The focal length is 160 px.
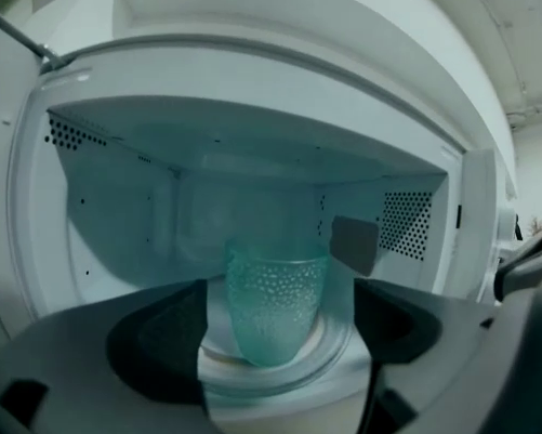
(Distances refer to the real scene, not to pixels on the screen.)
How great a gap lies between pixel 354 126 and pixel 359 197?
15.2 cm

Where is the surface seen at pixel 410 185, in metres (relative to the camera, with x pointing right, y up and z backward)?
(0.138, 0.029, -0.126)

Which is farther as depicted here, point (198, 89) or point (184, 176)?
point (184, 176)

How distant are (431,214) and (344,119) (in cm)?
12.3

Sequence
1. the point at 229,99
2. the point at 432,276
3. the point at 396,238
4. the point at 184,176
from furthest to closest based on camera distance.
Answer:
the point at 184,176
the point at 396,238
the point at 432,276
the point at 229,99

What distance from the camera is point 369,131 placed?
0.07 m

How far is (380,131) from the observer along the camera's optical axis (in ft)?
0.24

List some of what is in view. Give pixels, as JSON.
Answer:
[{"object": "glass turntable", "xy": [267, 378]}, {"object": "translucent green dotted cup", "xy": [276, 304]}]

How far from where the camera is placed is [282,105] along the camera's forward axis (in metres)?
0.06

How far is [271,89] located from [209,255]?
0.32 meters

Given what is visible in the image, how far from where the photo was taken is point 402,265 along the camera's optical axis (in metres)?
0.13

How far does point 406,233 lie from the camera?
13.3cm

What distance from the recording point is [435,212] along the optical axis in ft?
0.34

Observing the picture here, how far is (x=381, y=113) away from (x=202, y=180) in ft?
1.00

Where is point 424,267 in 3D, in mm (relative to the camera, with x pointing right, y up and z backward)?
(139, -51, -111)

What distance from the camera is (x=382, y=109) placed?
0.07 m

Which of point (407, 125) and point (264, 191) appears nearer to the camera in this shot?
point (407, 125)

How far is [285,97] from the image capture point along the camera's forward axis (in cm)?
6.2
